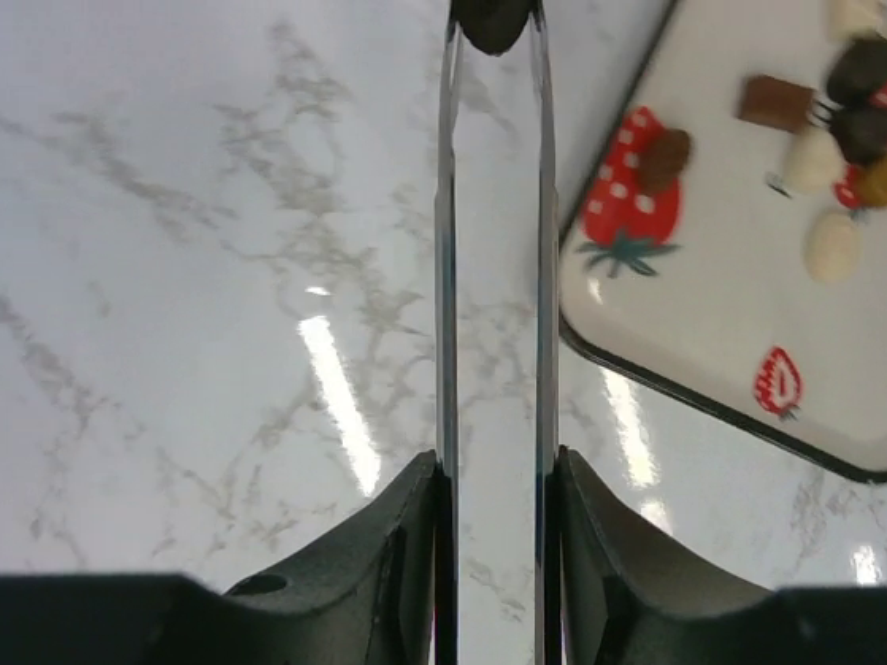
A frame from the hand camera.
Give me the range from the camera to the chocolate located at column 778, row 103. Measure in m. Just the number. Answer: 0.313
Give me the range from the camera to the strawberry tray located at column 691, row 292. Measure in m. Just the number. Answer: 0.344
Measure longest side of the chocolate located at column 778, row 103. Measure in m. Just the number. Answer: 0.036
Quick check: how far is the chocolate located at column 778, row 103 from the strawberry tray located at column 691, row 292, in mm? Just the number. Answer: 103
